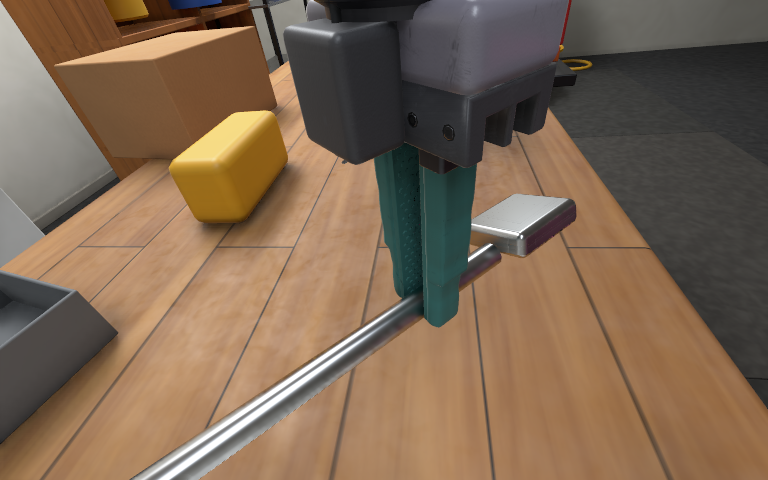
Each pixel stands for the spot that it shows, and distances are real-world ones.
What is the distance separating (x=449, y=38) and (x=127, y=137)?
3.277ft

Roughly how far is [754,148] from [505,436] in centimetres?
307.8

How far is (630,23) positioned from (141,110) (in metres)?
5.272

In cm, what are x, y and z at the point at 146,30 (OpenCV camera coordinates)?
(-111.2, -98.1, 159.4)

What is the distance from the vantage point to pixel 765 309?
1.288m

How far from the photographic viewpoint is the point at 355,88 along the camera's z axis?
91 mm

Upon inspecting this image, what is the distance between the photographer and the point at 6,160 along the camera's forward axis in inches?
84.02

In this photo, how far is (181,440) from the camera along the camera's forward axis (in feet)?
1.035

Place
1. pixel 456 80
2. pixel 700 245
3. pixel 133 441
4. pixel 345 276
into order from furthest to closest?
pixel 700 245
pixel 345 276
pixel 133 441
pixel 456 80

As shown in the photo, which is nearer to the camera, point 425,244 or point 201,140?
point 425,244

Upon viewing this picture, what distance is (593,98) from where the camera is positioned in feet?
10.205

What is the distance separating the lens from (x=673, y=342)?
0.341 meters

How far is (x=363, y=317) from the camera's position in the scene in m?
0.404

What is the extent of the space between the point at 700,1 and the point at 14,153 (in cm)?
650.2

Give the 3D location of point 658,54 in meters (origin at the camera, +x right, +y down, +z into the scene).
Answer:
(3.234, -2.186, 4.013)

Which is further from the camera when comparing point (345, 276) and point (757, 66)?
point (757, 66)

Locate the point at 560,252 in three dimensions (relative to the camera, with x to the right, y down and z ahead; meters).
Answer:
(0.236, 0.017, 0.455)

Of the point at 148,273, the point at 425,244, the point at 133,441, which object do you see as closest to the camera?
the point at 425,244

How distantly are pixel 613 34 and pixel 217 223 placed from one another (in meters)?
5.274

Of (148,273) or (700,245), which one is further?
(700,245)

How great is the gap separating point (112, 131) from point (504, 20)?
3.393 ft

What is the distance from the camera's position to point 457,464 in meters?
0.279

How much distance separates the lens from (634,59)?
3.955 metres
